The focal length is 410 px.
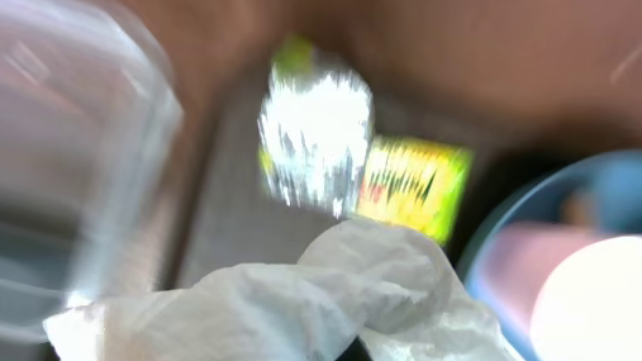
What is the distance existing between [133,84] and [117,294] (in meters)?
0.13

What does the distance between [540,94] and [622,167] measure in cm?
7.1

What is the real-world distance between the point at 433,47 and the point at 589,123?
12.9 cm

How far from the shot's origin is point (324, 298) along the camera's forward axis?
0.270 ft

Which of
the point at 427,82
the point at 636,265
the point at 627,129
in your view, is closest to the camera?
the point at 636,265

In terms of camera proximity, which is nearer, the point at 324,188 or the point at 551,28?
the point at 324,188

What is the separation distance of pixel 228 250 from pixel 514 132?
0.21 meters

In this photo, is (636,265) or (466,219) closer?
(636,265)

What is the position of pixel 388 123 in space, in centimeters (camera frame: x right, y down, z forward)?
(4.4, -3.8, 27.7)

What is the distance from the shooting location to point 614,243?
0.21 metres

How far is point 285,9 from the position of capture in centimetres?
26.3

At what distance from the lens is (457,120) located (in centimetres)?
28.6

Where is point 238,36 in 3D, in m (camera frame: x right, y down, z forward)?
(-0.053, -0.092, 0.260)

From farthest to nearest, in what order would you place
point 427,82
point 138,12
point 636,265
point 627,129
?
1. point 627,129
2. point 427,82
3. point 138,12
4. point 636,265

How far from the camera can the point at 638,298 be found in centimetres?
21.8

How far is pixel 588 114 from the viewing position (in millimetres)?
302

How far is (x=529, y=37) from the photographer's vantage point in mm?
291

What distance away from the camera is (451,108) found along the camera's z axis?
28.6 cm

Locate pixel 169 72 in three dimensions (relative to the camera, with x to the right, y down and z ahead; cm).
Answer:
(-9.6, -6.8, 25.4)

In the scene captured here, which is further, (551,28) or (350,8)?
(551,28)

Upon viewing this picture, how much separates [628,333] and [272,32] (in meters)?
0.26

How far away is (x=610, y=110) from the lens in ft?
1.00

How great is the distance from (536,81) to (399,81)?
0.10m
